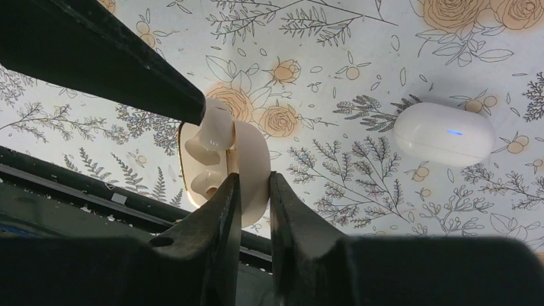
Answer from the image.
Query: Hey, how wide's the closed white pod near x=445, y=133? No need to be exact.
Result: 0.04 m
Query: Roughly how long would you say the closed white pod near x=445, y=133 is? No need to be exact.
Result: 0.07 m
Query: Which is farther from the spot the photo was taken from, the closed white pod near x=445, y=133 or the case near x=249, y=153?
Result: the closed white pod
